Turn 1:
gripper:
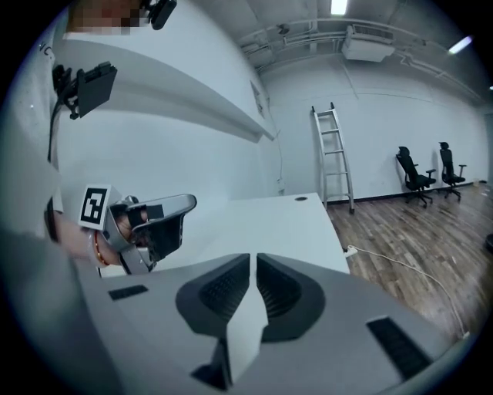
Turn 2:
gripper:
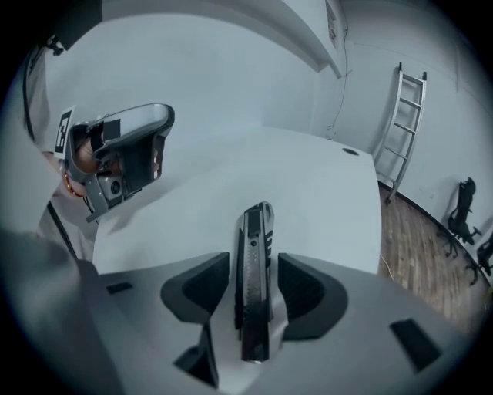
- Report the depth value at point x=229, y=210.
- 0.167 m.
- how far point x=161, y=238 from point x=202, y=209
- 0.072 m.
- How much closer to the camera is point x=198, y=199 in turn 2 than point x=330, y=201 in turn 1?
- 1.902 m.
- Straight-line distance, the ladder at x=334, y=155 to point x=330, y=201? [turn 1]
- 0.931 m.
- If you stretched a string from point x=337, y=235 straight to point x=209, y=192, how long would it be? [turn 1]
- 1.579 m.
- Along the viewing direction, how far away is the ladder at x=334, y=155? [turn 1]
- 1.820 m.
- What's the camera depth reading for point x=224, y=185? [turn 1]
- 0.853 m.
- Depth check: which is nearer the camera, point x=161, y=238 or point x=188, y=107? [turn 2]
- Point x=161, y=238.
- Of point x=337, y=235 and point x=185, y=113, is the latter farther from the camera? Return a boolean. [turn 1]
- False
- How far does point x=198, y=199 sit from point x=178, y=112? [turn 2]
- 0.397 m.
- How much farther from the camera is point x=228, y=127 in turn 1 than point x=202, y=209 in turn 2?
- 0.788 m.
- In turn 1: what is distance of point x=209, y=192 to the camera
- 0.708 m.
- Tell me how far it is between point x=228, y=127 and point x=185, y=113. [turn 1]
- 0.470 m.
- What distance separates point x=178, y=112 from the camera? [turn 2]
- 0.345 m.
